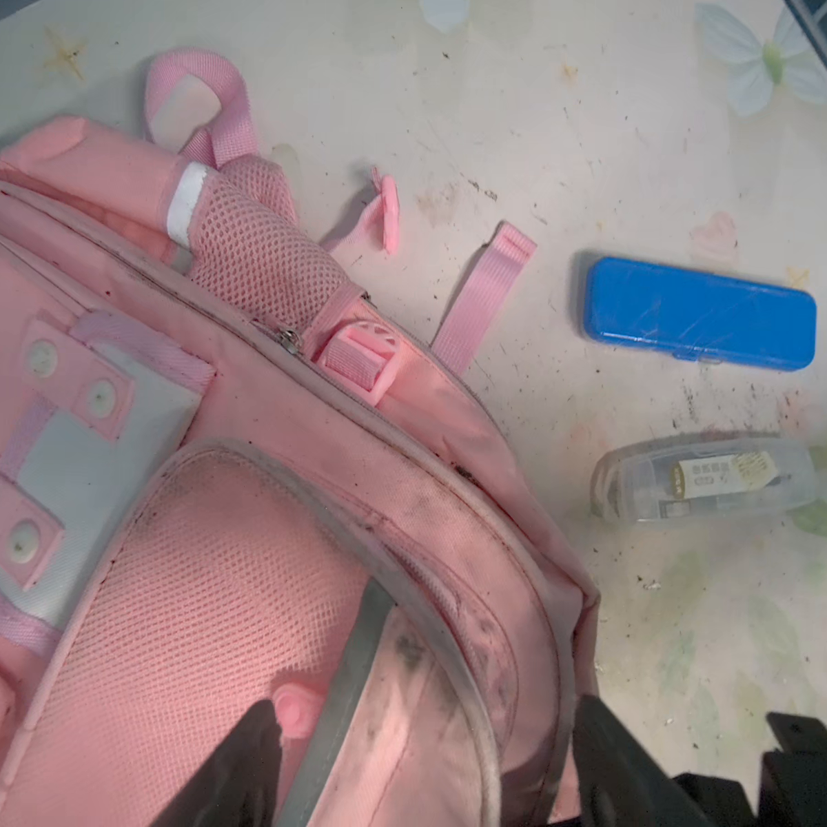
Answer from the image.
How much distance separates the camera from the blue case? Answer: roughly 29.7 cm
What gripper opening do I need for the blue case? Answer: roughly 5.4 cm
